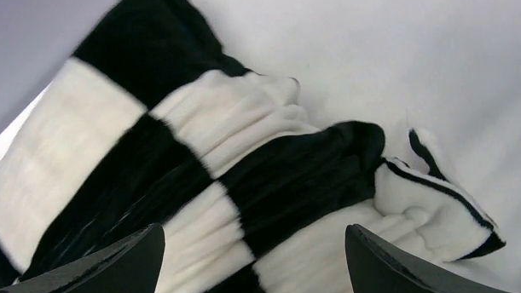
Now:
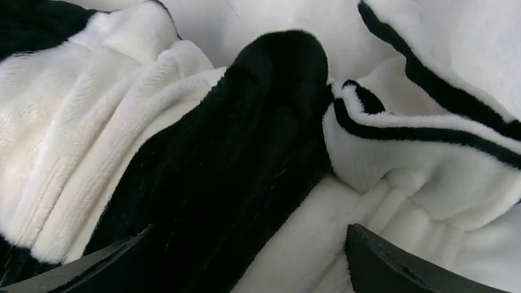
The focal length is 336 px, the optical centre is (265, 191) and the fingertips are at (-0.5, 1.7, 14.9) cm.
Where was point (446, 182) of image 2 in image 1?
[441, 221]
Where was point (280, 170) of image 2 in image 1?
[351, 184]
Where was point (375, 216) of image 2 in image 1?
[387, 232]
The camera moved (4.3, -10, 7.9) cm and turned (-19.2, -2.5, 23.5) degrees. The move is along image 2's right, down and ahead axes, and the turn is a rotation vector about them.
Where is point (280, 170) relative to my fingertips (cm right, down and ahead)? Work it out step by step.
In image 1: (351, 184)
Lens distortion: small
Without the rotation = (351, 184) rotated by (19.2, 2.5, -23.5) degrees = (339, 27)
Shift in y = 27 − 170 = -143 px
Pixels from centre = 27 − 191 = -164 px
Depth = (focal length × move down − pixels from centre × move ahead) / shift = (336 × (-10) − (-164) × 7.9) / (-143) = (-3360 − (-1295.6)) / (-143) = -2064.4 / (-143) = 14.4 cm
Right of the camera = (x − centre x) × depth / focal length = (280 − 265) × 14.4 / 336 = 0.6 cm
Down from the camera = (y − centre y) × depth / focal length = (170 − 191) × 14.4 / 336 = -0.9 cm
Offset = (right, down, depth) − fingertips = (0.6, -0.9, 14.4) − (-0.5, 1.7, 14.9) = (1.1, -2.6, -0.5) cm
Between the fingers? no
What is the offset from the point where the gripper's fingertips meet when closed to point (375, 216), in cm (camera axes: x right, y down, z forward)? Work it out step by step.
In image 1: (387, 232)
Lens distortion: small
Without the rotation = (387, 232) rotated by (19.2, 2.5, -23.5) degrees = (392, 62)
Shift in y = 62 − 216 = -154 px
Pixels from centre = 62 − 191 = -129 px
Depth = (focal length × move down − pixels from centre × move ahead) / shift = (336 × (-10) − (-129) × 7.9) / (-154) = (-3360 − (-1019.1)) / (-154) = -2340.9 / (-154) = 15.2 cm
Right of the camera = (x − centre x) × depth / focal length = (375 − 265) × 15.2 / 336 = 5.0 cm
Down from the camera = (y − centre y) × depth / focal length = (216 − 191) × 15.2 / 336 = 1.1 cm
Offset = (right, down, depth) − fingertips = (5.0, 1.1, 15.2) − (-0.5, 1.7, 14.9) = (5.5, -0.6, 0.3) cm
Between the fingers? no
